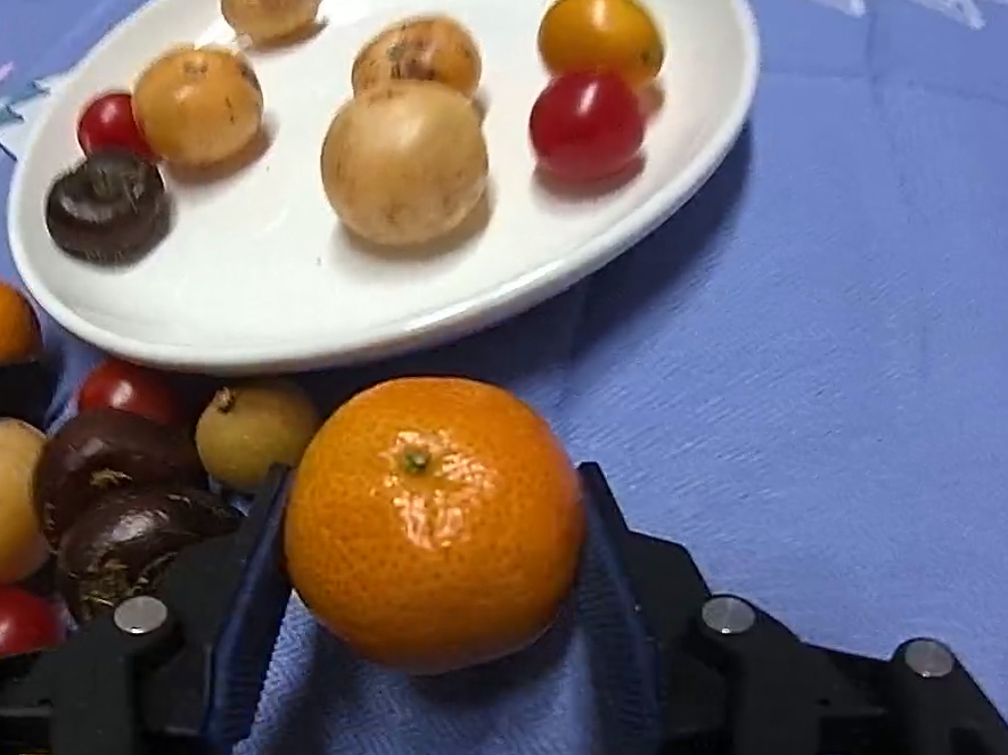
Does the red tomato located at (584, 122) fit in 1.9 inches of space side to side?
yes

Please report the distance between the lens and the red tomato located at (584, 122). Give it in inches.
6.8

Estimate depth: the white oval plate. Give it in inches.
7.7

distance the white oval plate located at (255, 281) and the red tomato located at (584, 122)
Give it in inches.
4.0

